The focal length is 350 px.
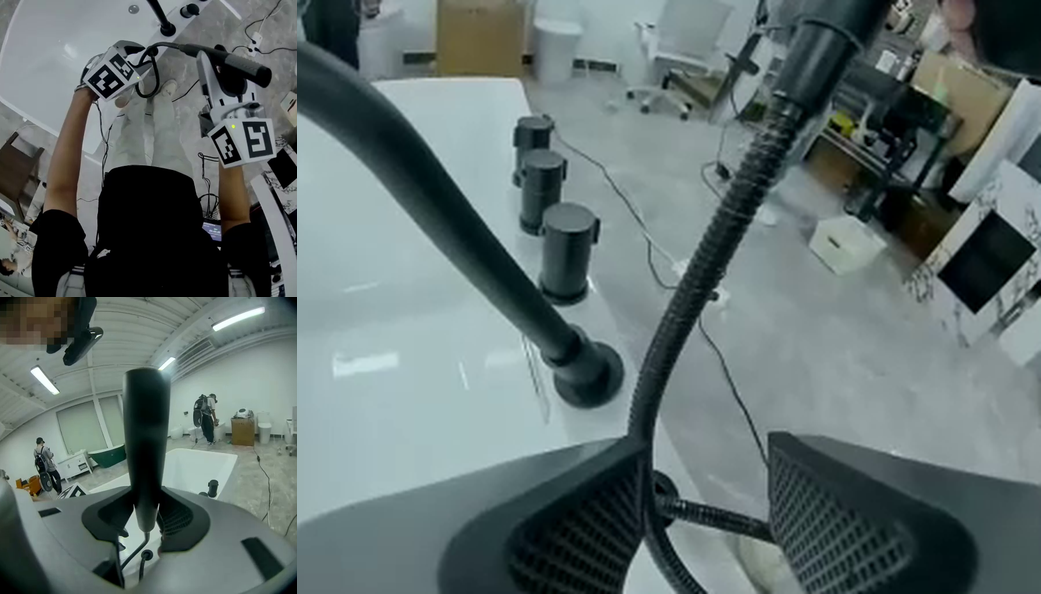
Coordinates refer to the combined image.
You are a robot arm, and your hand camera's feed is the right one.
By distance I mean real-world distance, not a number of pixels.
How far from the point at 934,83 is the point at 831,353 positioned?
6.183ft

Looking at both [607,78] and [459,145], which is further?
[607,78]

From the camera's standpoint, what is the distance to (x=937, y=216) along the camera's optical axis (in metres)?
1.80

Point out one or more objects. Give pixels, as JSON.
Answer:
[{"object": "curved black spout", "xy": [339, 122]}, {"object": "hose", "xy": [713, 248]}]

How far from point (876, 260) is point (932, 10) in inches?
76.91

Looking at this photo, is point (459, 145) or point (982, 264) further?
point (982, 264)

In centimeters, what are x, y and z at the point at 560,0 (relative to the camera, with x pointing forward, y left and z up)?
(223.0, 96.4, 238.6)

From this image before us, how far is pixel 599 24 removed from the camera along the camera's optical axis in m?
2.68

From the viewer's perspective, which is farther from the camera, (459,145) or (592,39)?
(592,39)

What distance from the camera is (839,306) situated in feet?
4.68

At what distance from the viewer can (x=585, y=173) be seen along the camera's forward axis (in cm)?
166.4

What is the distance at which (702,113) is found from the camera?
277.4 centimetres

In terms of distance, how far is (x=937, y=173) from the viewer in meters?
2.04

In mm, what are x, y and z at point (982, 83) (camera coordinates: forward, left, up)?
(1292, -1780, 1214)

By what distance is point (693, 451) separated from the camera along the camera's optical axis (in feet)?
2.92

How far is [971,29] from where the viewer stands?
0.09 m

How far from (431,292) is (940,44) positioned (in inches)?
130.81

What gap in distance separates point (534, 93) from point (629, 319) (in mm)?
2144
